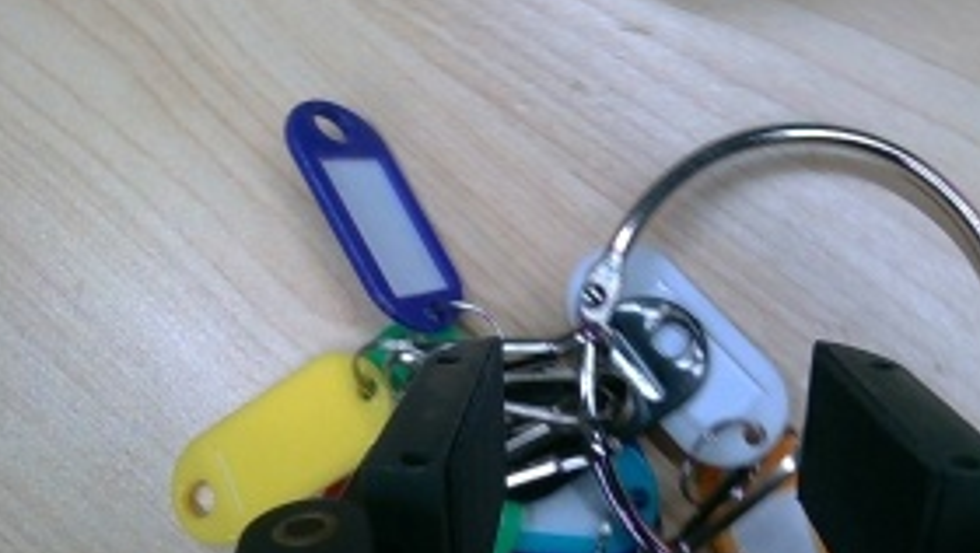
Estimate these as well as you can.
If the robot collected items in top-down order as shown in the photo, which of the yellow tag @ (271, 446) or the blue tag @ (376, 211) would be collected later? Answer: the yellow tag
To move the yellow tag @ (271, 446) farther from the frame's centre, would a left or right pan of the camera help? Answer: right
